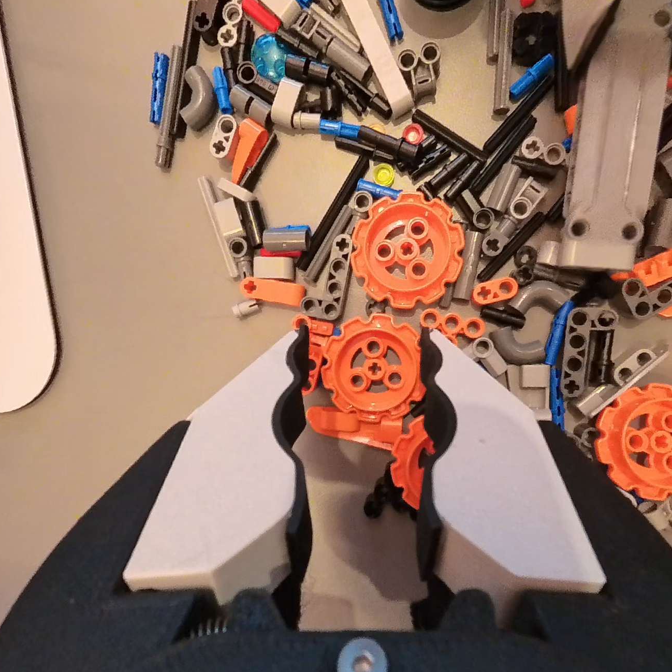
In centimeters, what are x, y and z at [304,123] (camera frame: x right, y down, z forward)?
(-1.0, -7.6, 16.3)

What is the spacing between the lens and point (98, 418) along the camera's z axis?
0.600 feet

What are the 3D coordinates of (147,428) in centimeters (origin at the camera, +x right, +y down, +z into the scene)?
(-7.8, 4.1, 17.9)

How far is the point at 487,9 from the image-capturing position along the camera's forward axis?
0.155 meters

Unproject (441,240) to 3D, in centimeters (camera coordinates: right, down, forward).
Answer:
(3.9, -3.3, 15.2)

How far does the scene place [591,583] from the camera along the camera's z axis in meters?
0.055

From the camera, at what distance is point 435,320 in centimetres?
15.6

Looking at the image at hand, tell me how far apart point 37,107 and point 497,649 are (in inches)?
9.20

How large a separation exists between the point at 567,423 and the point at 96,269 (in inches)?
7.78

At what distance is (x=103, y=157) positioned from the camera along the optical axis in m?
0.182

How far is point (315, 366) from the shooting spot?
16.2 centimetres

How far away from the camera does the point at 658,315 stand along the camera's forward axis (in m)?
0.145

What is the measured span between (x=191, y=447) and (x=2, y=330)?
14.9 centimetres

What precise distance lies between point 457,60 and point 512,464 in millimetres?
147

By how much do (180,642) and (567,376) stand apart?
14.0cm

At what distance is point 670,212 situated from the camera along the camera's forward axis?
0.138 metres

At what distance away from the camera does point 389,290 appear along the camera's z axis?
150 millimetres
